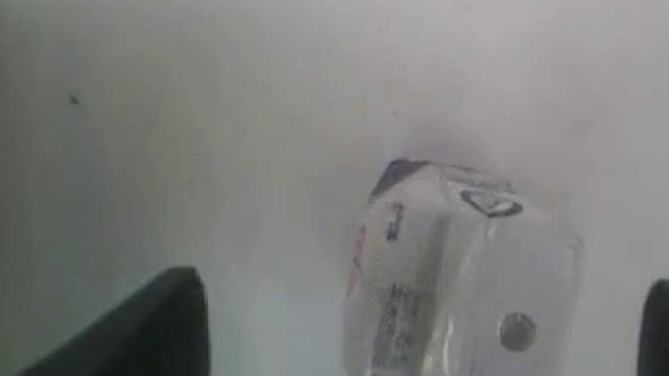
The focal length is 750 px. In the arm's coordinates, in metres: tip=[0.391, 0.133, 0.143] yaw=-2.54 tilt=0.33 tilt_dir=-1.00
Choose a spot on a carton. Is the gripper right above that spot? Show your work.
Carton: pixel (462, 300)
Going straight down, the gripper lands at: (423, 300)
Offset right in the picture ≈ 0.008 m
Offset up in the picture ≈ 0.001 m
Picture right, in the arm's axes = (cos(yaw), sin(yaw)) = (cos(-2.54), sin(-2.54)) = (-0.824, -0.566)
Picture up, in the arm's axes = (-sin(yaw), cos(yaw)) = (0.566, -0.824)
Move = offset right × picture right + offset up × picture up = 0.008 × (-0.824, -0.566) + 0.001 × (0.566, -0.824) = (-0.006, -0.005) m
Target = tip + move = (0.391, 0.133) + (-0.006, -0.005) = (0.385, 0.128) m
Length of the move = √((-0.006)² + (-0.005)²) = 0.008 m
Lined up (within 0.02 m)? 0.008 < 0.02, so yes
